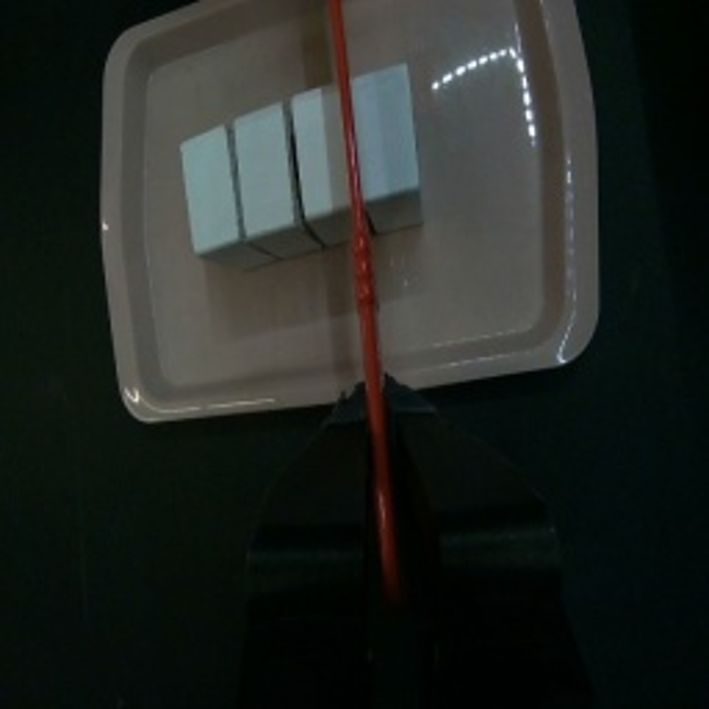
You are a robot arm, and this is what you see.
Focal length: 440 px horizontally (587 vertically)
Distance, the surface at (635, 203) to the surface at (690, 502)? Measure in centimeters. No need to be exact. Just the number. 10
Depth reading at the surface at (690, 502)? Measure in centimeters. No need to be exact. Just the number. 18
Please report the distance between the lens and the surface at (239, 499). Measure in centimeters. No need to be exact. Just the number. 23
I'm checking: the surface at (109, 422) further than 41 cm from the camera? (Y/N) N
What's nearer the camera in this picture, the surface at (211, 73) or the surface at (635, 203)? surface at (635, 203)
does the surface at (605, 225) exceed 30 cm in distance from the camera
(Y/N) N
